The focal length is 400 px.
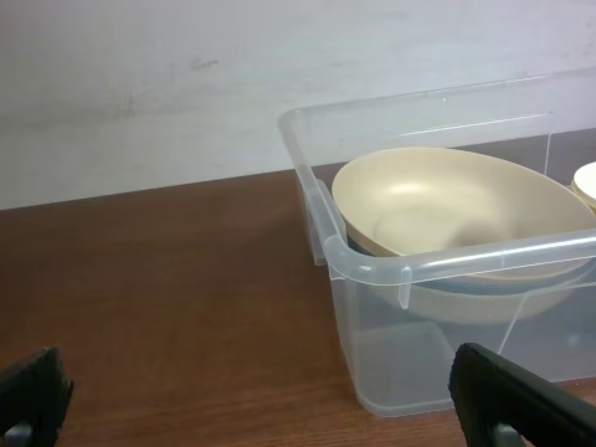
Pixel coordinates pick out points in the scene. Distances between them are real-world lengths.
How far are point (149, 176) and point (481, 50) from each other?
0.512m

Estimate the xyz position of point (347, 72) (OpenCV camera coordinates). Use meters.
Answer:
(0.067, -0.211, 0.572)

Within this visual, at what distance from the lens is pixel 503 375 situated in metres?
0.080

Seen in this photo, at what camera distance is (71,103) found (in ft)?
1.772

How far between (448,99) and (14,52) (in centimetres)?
54.4

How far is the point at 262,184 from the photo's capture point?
1.913ft

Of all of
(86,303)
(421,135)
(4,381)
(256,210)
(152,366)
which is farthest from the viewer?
(256,210)

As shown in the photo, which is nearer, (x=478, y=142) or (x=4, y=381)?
(x=4, y=381)

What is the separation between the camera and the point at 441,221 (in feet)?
1.330

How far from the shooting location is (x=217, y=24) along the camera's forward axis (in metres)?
0.519

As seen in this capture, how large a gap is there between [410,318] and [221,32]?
46.1 centimetres

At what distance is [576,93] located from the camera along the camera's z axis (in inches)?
17.17

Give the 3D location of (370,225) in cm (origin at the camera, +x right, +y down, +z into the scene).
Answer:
(6.7, 0.2, 38.4)

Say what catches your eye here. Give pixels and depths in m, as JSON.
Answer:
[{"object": "large bowl", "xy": [461, 204], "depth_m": 0.417}, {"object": "pale wall", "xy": [113, 86], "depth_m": 0.537}]

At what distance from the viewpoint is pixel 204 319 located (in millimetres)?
350

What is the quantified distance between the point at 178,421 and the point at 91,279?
215 millimetres

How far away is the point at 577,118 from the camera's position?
1.478ft

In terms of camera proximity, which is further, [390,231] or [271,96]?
[271,96]
